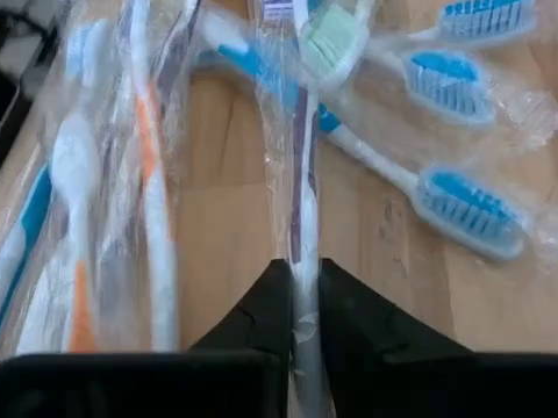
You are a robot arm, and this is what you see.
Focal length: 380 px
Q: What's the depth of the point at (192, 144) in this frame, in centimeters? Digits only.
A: 14.3
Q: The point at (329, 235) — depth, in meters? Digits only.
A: 0.113
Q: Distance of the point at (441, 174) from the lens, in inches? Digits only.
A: 4.2
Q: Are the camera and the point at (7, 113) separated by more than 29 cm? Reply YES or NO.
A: NO
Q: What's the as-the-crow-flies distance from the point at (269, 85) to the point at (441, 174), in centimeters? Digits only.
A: 6.8
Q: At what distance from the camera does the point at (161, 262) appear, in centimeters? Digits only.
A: 10.3
